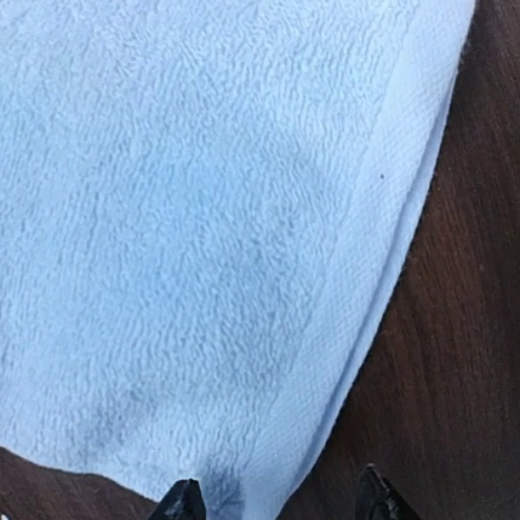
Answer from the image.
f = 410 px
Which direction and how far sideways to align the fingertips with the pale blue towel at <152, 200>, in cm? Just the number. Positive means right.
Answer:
-3.1
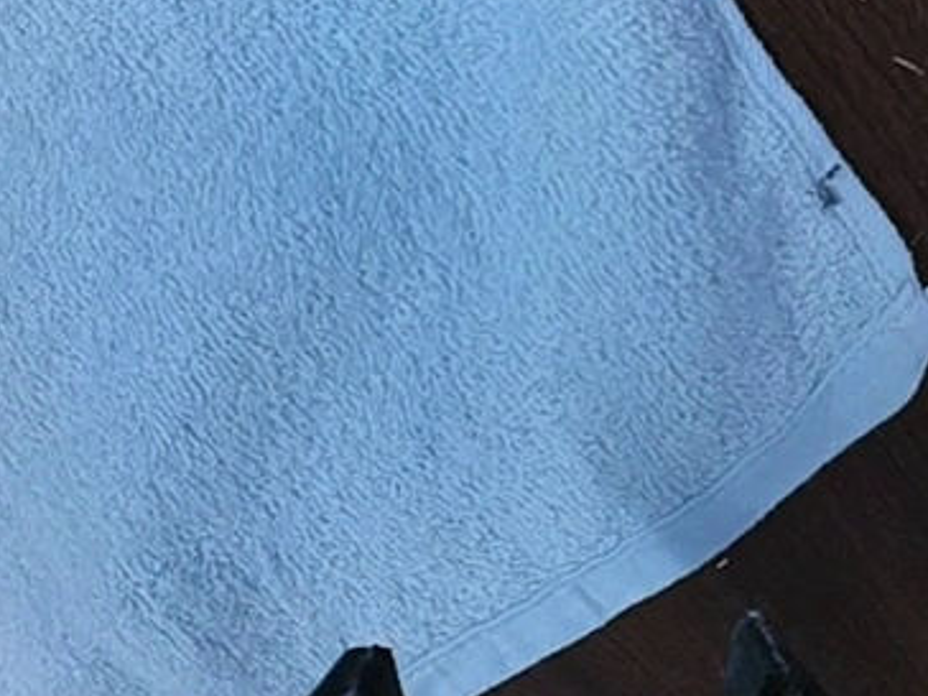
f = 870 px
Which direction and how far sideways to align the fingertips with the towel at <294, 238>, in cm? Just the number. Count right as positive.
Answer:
-4.5
